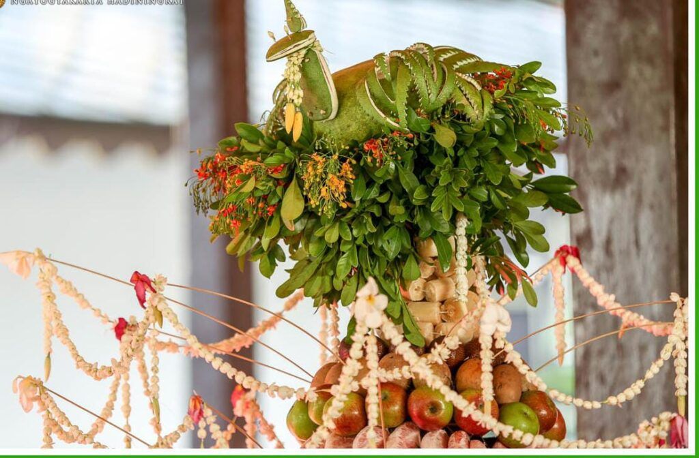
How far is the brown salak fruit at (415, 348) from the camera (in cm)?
327.5
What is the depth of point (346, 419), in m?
3.20
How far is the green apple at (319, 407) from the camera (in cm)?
322.2
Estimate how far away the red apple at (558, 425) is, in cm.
322.6
